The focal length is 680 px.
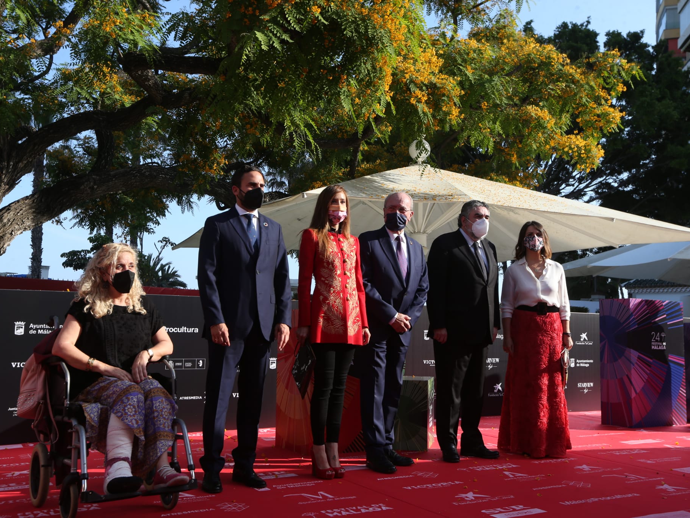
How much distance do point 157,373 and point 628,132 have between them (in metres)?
21.7

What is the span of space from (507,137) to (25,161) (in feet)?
27.6

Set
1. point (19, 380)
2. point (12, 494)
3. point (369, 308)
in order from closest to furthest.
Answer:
1. point (12, 494)
2. point (369, 308)
3. point (19, 380)

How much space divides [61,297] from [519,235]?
3918mm

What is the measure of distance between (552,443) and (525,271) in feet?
4.47

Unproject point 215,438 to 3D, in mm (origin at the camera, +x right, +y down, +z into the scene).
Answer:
(-781, 1085, 4118)

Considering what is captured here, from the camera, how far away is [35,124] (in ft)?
36.5

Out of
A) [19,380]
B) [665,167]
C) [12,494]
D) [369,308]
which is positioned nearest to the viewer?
[12,494]

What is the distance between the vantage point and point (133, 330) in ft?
12.8

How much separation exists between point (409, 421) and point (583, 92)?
8.32 metres

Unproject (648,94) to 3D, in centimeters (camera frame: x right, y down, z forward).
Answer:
(982, -531, 2209)

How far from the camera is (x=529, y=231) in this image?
18.1ft

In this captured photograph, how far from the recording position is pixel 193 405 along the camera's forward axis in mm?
6385

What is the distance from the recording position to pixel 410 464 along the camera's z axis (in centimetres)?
486

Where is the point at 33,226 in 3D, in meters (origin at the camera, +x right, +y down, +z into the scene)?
(-5.38, -0.56, 11.75)

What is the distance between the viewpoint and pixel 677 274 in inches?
474

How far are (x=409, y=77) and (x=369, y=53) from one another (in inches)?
73.6

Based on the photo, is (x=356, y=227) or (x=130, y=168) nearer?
(x=356, y=227)

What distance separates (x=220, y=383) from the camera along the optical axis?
4.14 meters

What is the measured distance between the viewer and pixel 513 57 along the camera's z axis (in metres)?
11.8

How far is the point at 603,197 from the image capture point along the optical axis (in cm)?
2335

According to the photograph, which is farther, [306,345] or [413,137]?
[413,137]

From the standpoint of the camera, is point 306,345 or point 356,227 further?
point 356,227
